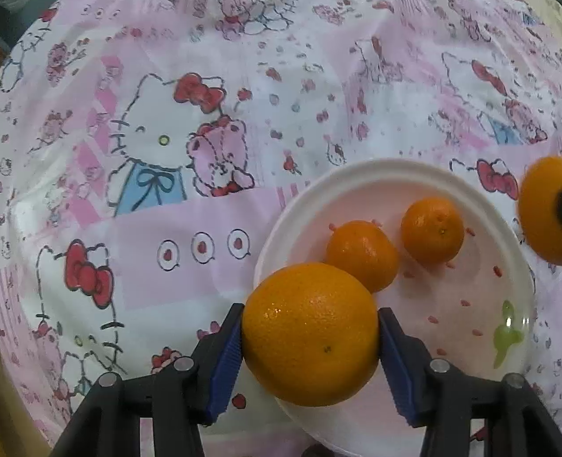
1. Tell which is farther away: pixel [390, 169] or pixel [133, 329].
Pixel [390, 169].
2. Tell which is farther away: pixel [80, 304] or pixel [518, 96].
Pixel [518, 96].
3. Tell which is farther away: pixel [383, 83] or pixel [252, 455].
Pixel [383, 83].
